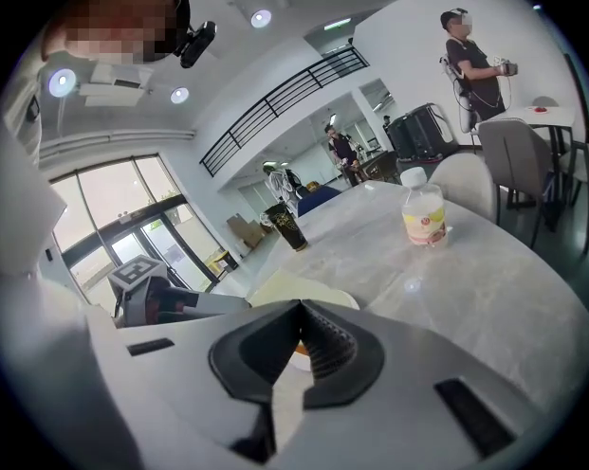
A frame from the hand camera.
depth reading for pixel x=284, y=122: 3.31 m
pixel x=407, y=280 camera depth: 0.19 m
pixel x=248, y=133 depth from viewpoint: 3.62 m
range to pixel x=268, y=108: 3.23 m
straight-line distance pixel x=238, y=286 to pixel x=248, y=133: 4.16 m
camera-to-pixel x=238, y=286 distance: 2.68 m
pixel x=237, y=187 depth: 5.37 m
